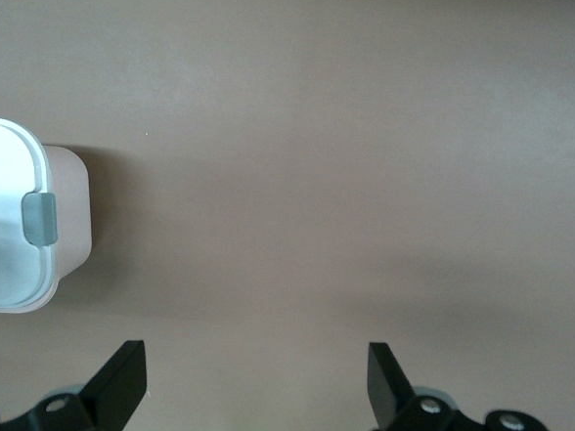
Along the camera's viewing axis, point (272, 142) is 56 cm out.
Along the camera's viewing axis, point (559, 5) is 51 cm out.
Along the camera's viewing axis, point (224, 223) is 58 cm out.
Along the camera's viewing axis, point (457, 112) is 54 cm out.
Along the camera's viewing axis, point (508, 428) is 10 cm out.
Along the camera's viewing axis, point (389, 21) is 52 cm out.
